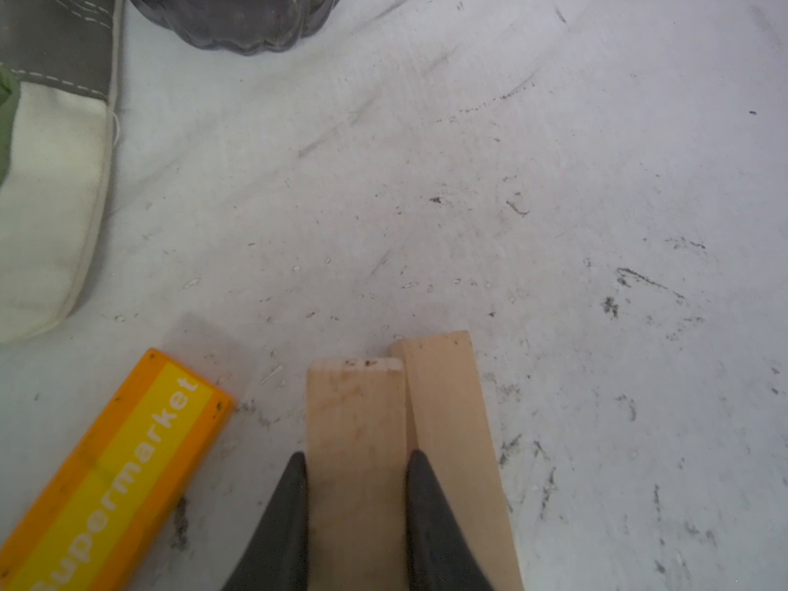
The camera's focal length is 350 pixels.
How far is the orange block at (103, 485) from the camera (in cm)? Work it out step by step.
Physical span ≈ 2.9 cm
Edges: (67, 458), (160, 527)
Span in pixels = sqrt((160 - 67)^2 + (527 - 458)^2) = 116 px
Distance = focal length * physical span / span in pixels = 350 * 2.9 / 116 = 8.8 cm
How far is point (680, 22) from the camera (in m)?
0.21
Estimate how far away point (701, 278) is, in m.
0.16
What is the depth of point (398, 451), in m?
0.08
